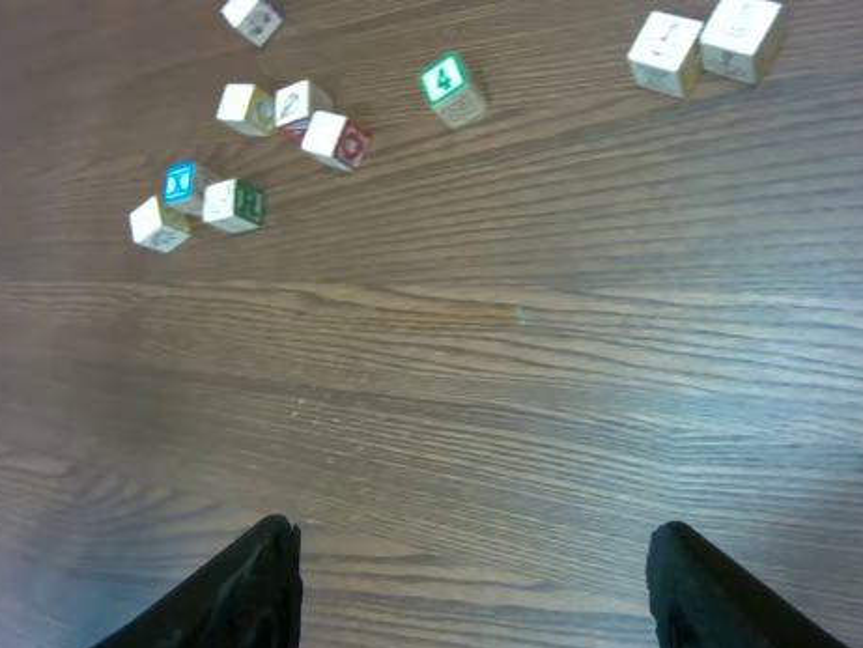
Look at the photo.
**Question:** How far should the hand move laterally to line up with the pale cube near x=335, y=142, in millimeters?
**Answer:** left 107 mm

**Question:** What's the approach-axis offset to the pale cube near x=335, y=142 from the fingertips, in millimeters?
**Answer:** approximately 355 mm

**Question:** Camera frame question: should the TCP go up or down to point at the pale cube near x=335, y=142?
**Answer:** up

